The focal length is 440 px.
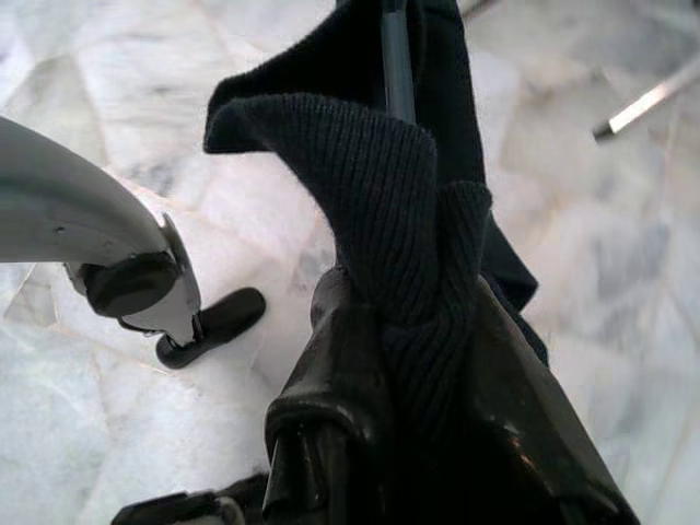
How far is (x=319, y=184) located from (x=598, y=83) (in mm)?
1049

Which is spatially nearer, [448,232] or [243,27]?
[448,232]

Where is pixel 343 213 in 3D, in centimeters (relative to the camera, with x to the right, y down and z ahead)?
(-0.1, -0.6, 6.4)

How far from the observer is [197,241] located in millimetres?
781

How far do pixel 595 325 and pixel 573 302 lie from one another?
0.050 meters

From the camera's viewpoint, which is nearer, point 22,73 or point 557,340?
point 557,340

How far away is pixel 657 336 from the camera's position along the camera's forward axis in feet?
2.378

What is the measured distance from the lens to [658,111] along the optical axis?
2.899 feet

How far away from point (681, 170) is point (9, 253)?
1.039m

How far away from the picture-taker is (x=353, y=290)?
71 millimetres

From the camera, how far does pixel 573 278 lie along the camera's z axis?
76.3 cm

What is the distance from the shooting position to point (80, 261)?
323 millimetres

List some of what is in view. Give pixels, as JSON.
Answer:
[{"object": "hanger stem", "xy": [394, 56]}]

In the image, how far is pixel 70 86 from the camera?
0.920m

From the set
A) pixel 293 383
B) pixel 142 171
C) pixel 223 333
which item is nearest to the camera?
pixel 293 383

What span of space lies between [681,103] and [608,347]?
551 millimetres

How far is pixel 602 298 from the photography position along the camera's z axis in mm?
750

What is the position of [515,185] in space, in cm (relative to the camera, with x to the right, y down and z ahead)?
(31.6, -13.6, 83.2)
